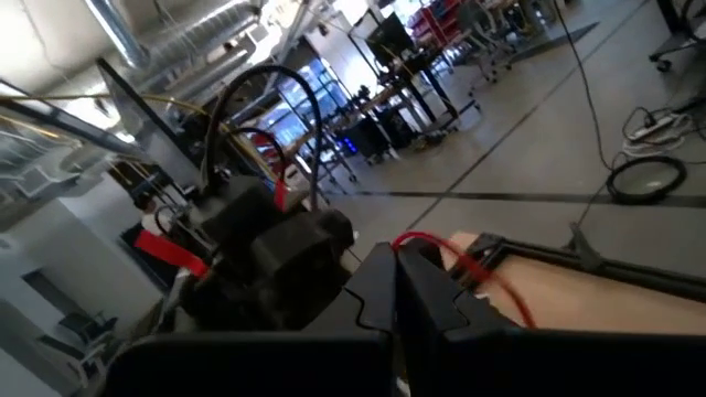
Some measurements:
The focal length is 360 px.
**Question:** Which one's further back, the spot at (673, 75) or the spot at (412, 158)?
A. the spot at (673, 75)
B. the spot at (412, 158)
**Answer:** B

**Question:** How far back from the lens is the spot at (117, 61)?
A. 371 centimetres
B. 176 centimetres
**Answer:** A

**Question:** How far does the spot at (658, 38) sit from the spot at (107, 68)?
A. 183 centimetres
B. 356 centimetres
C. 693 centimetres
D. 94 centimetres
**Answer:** B

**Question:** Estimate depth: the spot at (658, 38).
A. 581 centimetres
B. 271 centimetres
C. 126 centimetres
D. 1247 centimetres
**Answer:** B

